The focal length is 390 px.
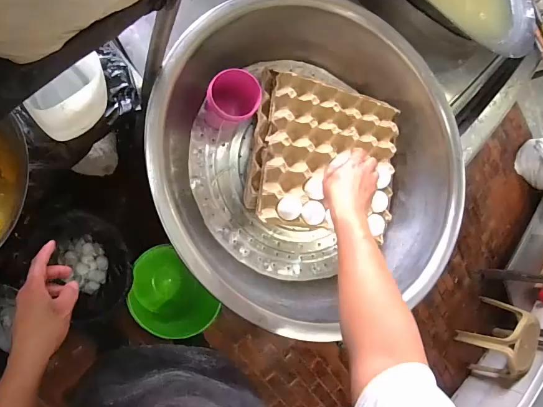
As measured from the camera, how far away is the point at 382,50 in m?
0.797

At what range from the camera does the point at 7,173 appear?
0.536m

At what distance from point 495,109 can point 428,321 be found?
1.224 metres

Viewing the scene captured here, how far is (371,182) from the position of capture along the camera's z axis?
621mm

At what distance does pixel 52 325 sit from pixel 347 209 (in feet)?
1.395

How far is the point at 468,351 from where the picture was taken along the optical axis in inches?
77.37

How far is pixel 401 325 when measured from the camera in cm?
42.6

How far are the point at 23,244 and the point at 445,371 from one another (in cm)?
211.3

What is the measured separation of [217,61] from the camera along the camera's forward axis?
2.378 ft

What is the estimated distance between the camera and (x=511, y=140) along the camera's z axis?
2.619m

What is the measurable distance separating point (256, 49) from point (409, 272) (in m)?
0.575

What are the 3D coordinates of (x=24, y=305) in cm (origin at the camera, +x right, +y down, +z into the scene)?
(-28.7, 11.5, 37.0)

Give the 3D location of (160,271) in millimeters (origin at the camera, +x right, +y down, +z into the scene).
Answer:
(-396, 242, 1327)

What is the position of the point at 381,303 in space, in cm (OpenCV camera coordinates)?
(13.7, 11.9, 45.0)

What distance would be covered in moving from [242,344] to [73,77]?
114.8cm

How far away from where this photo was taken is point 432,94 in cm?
79.5

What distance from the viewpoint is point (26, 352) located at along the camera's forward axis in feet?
1.103
